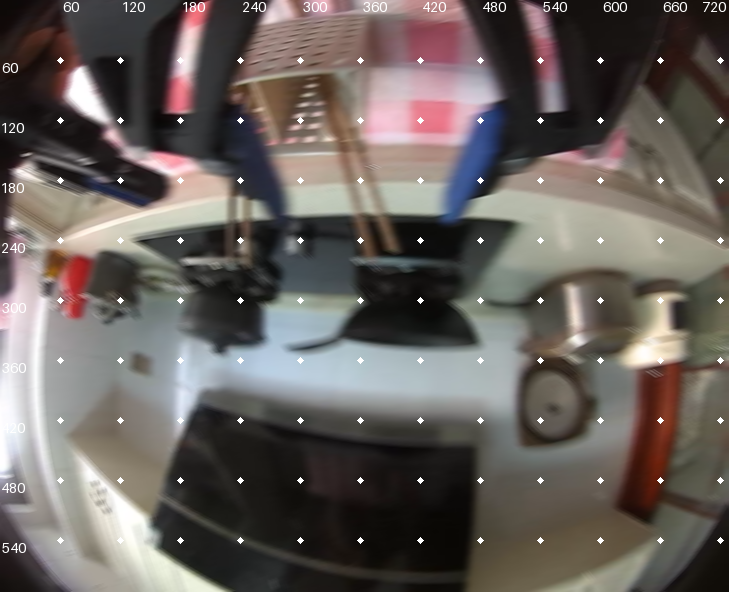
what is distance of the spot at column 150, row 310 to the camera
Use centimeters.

Estimated at 108.7 cm.

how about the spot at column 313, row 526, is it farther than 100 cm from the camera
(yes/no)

No

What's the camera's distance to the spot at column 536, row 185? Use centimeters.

Depth: 29.7 cm.

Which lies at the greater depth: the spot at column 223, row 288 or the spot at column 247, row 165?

My answer is the spot at column 223, row 288.

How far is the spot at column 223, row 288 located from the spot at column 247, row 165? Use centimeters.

roughly 61.5 cm

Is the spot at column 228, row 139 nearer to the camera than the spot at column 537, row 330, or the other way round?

Looks like the spot at column 228, row 139.

